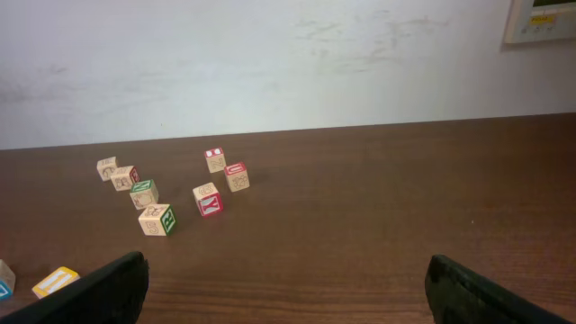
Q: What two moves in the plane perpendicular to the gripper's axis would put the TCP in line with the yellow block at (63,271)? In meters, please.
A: 0.229 meters left, then 0.156 meters down
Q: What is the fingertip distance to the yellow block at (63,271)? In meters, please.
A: about 0.315 meters
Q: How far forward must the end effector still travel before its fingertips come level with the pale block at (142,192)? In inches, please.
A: about 11.5 inches
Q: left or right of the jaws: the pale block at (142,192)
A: left
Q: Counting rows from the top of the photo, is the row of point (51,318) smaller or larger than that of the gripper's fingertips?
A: larger
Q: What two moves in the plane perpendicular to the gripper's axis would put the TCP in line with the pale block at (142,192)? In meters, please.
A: 0.209 meters left, then 0.146 meters down
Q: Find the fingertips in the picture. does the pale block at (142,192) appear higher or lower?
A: higher
